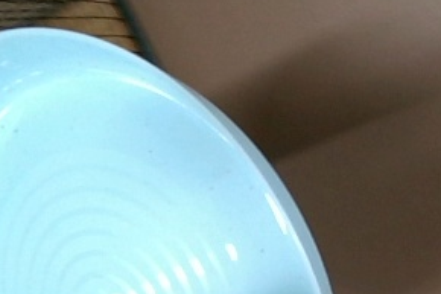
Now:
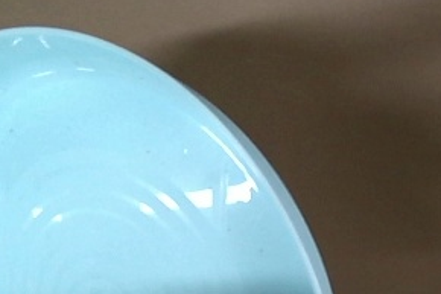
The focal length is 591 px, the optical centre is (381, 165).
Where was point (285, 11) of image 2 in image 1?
out of view
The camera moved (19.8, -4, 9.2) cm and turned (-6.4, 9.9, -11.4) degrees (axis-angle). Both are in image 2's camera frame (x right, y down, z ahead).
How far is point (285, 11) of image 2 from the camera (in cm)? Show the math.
Match in image 1: out of view, so can't triangulate
Depth ≈ 28.6 cm
